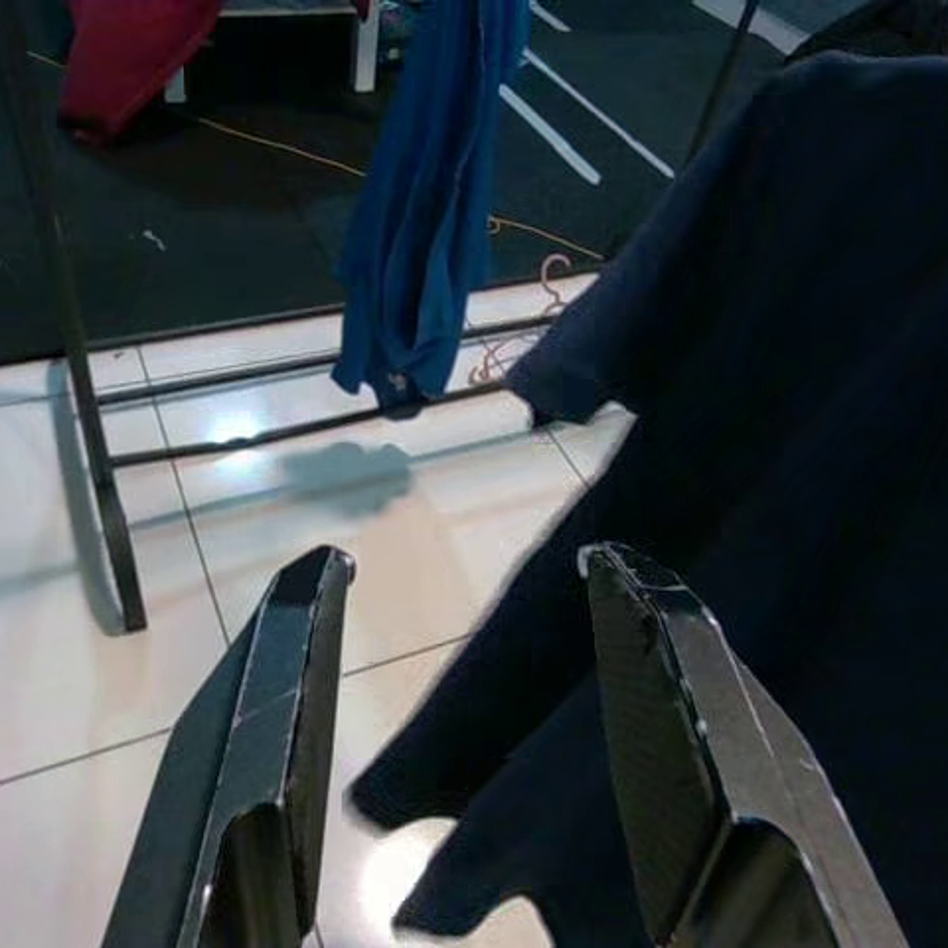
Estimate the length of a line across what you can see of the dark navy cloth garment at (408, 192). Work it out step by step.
Physical span ≈ 13.4 cm
Edge pixels: (365, 184), (489, 209)
Span in pixels = √((489 − 365)² + (209 − 184)²) = 126 px
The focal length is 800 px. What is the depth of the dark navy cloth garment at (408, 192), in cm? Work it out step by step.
Depth = focal length × physical span ÷ span in pixels = 800 × 13.4 ÷ 126 = 85.1 cm
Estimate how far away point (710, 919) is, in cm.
7.1
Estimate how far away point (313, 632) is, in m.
0.085
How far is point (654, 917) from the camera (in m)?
0.080
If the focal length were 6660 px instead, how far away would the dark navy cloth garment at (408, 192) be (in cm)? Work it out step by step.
Depth = focal length × physical span ÷ span in pixels = 6660 × 13.4 ÷ 126 = 708.3 cm
